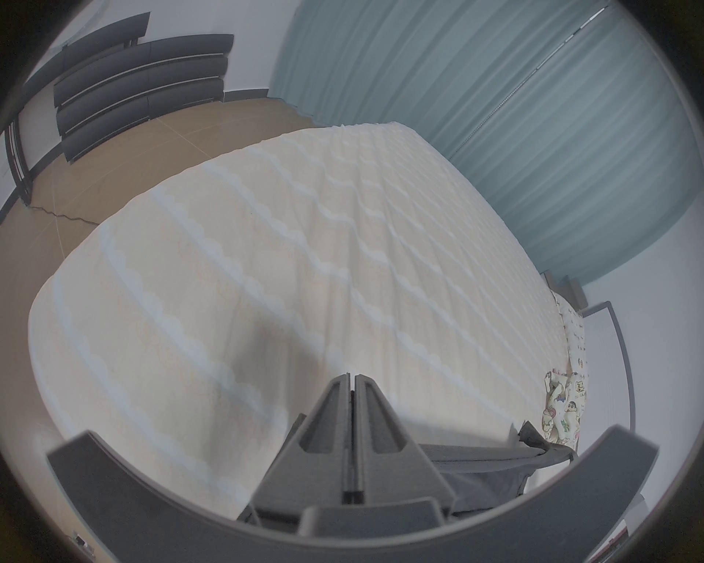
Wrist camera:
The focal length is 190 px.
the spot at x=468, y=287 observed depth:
344 millimeters.
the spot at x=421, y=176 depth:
508 millimeters.
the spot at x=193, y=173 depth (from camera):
174 millimeters.
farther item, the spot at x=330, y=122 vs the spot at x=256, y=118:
The spot at x=330, y=122.
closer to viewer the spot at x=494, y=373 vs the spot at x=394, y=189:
The spot at x=494, y=373.
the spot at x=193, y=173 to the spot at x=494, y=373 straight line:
566 millimeters.
